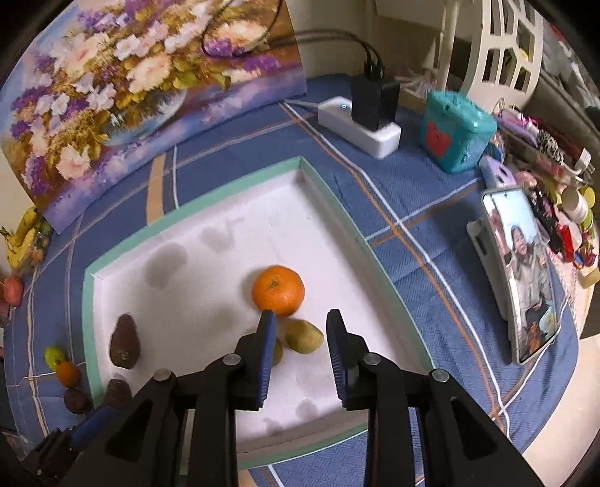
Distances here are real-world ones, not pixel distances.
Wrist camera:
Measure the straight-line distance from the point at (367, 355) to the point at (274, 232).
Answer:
I get 15.4 cm.
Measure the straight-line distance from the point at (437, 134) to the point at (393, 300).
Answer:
I get 21.1 cm.
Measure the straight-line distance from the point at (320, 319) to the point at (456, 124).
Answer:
I get 24.5 cm.
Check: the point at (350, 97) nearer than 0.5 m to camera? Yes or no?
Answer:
Yes
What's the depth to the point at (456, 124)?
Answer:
About 17.3 cm.
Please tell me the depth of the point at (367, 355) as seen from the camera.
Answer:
Maybe 7.8 cm.
